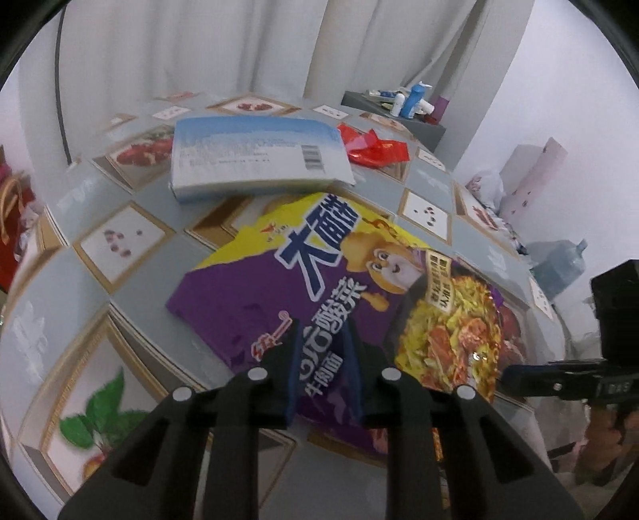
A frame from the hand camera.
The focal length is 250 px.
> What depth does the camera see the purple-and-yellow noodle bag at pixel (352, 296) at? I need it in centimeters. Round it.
15
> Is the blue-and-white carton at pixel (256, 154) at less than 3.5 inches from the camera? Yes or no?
No
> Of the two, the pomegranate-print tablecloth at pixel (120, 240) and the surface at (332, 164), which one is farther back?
surface at (332, 164)
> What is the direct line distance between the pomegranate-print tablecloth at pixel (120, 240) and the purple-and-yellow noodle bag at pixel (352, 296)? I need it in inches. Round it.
7
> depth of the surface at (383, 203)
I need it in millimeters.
238
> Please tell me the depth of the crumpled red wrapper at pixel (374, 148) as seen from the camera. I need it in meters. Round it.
0.28
